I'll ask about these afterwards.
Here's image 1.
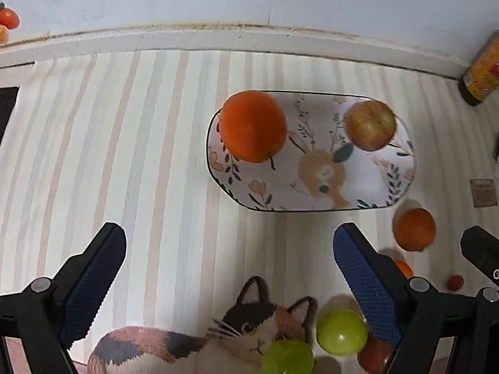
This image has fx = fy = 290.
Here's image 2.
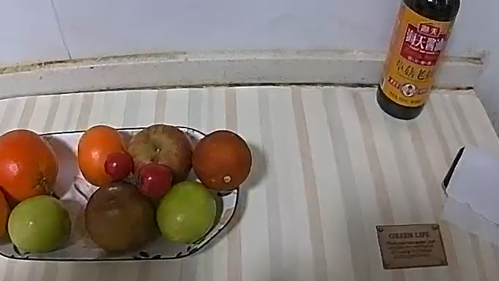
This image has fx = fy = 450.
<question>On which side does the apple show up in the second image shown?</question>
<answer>Left.</answer>
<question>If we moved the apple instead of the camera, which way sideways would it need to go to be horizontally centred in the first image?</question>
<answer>Left.</answer>
